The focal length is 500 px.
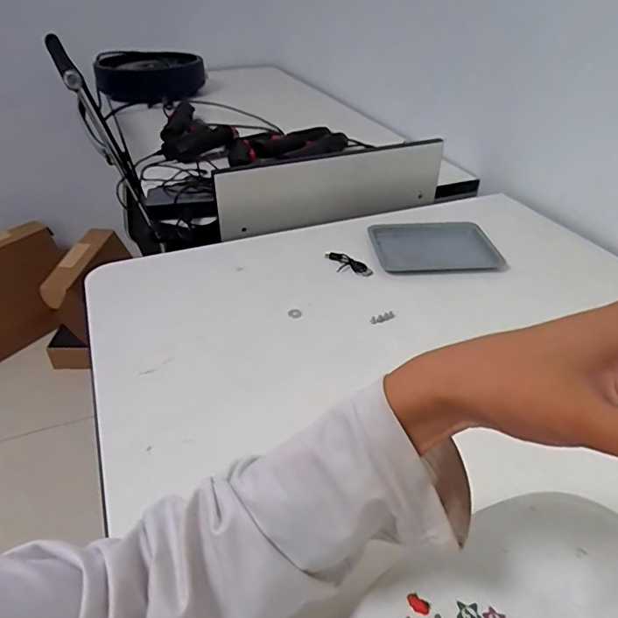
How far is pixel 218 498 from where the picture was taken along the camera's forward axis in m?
0.273

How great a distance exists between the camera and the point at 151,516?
0.949 feet

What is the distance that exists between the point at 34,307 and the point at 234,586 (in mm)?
1458

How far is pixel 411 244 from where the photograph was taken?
2.394 ft

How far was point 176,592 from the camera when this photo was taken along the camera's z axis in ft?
0.835

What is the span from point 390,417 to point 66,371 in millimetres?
1481

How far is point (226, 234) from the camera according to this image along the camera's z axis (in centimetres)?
77.9

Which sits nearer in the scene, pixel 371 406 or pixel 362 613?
pixel 371 406

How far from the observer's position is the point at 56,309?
147.0 cm

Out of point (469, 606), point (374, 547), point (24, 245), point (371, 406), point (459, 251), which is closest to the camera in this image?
point (371, 406)

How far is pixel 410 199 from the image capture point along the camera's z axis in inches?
34.83

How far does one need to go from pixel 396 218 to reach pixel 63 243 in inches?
51.77

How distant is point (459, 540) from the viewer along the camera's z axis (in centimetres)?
26.6

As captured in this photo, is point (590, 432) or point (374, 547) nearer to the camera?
point (590, 432)

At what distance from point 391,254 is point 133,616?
1.801ft

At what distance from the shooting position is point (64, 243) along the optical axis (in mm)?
1681

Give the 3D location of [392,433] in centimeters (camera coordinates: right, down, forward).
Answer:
(4.0, 6.0, 24.2)

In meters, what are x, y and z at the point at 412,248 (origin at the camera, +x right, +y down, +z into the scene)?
(0.148, -0.087, 0.722)

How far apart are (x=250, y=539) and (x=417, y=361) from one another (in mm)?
123

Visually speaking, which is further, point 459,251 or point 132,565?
point 459,251

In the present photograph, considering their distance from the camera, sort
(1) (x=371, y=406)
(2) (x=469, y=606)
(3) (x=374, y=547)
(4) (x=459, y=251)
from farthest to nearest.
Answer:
(4) (x=459, y=251)
(3) (x=374, y=547)
(2) (x=469, y=606)
(1) (x=371, y=406)

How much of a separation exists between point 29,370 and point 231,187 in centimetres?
111.5

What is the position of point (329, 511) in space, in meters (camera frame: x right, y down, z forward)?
(0.010, 0.100, 0.250)
